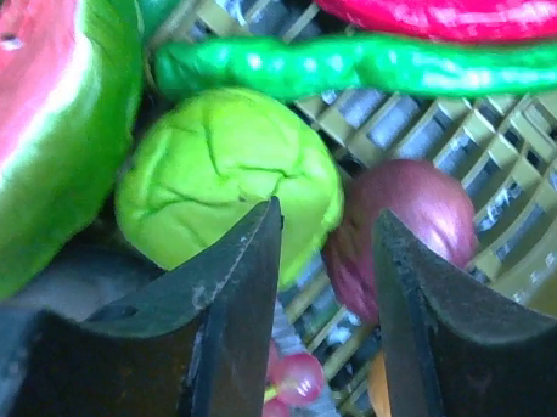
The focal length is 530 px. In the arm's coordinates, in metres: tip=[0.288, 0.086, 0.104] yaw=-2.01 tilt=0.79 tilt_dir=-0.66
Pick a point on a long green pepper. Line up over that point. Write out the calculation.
Long green pepper: at (367, 60)
Spot straight below the gripper: (315, 209)
Offset right in the picture: about 0.025 m
Offset up in the picture: about 0.047 m
Picture right, in the arm's axes = (cos(yaw), sin(yaw)) = (cos(-2.01), sin(-2.01)) = (-0.425, -0.905)
Picture up, in the arm's axes = (-sin(yaw), cos(yaw)) = (0.905, -0.425)
Move = offset right * picture right + offset up * picture up = 0.025 * (-0.425, -0.905) + 0.047 * (0.905, -0.425) = (0.032, -0.043) m
Goal = tip + move = (0.288, 0.086) + (0.032, -0.043) = (0.320, 0.043) m
Distance to move = sqrt(0.032^2 + (-0.043)^2) = 0.054 m
Already lined up (within 0.02 m)? 0.054 >= 0.02, so no
